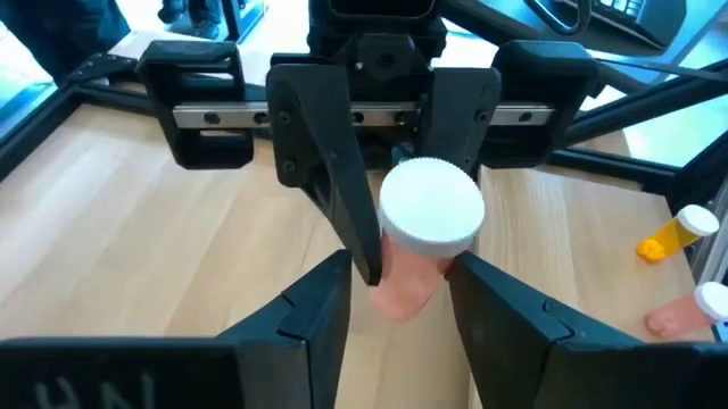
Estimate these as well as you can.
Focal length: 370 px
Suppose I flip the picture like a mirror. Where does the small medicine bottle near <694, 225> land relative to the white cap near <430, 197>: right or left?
left

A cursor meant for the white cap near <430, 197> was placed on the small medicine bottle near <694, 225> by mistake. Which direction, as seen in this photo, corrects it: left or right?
left

